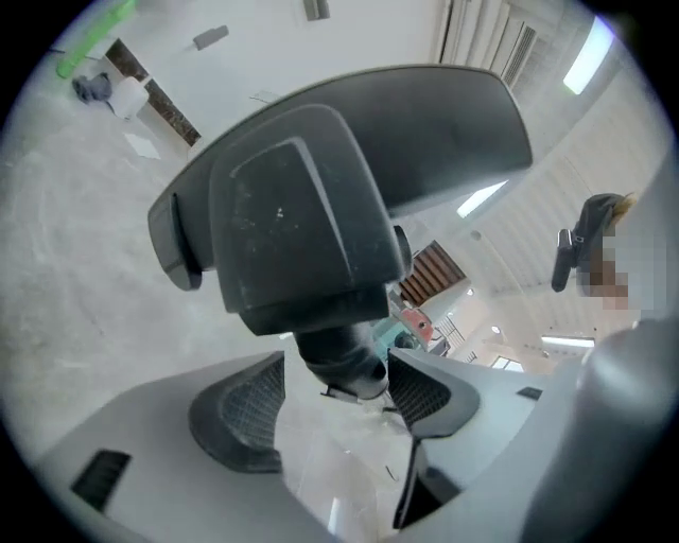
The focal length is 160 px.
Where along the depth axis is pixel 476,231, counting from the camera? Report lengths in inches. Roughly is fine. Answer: 89 in, roughly.
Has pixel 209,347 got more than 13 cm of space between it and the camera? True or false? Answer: true
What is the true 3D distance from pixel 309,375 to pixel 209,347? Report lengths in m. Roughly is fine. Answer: My estimate is 0.24 m.
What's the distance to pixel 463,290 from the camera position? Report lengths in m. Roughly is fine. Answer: Around 3.33 m.
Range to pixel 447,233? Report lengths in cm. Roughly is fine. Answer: Somewhere near 338 cm.
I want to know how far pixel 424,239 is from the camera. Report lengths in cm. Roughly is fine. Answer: Around 399 cm.
